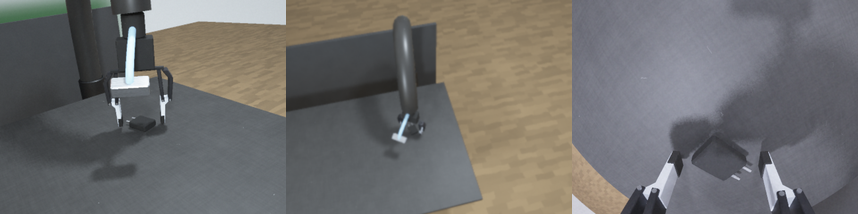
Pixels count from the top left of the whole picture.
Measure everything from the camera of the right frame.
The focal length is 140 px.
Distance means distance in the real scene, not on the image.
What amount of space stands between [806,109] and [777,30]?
8.6 centimetres

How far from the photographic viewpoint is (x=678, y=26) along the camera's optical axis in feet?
0.352

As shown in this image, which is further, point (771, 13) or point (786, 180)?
point (786, 180)

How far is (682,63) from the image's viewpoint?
0.120 meters

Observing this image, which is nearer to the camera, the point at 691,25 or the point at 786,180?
the point at 691,25

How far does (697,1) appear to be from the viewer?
9.8cm

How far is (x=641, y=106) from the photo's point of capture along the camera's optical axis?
137mm

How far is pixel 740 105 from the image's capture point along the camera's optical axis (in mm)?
132

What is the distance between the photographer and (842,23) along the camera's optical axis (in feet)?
0.295

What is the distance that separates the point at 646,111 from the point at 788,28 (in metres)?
0.159

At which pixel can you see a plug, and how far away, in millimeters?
(720,159), 139 millimeters

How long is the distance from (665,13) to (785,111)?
0.147 m

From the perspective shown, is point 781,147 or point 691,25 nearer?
point 691,25

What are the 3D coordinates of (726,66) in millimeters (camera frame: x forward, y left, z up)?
(119, -10, 35)

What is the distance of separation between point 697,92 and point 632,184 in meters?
0.206

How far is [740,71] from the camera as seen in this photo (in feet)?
0.395

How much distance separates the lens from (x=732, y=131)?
14.4 cm

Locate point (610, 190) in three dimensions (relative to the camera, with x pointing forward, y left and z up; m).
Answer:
(1.302, 1.390, -1.051)
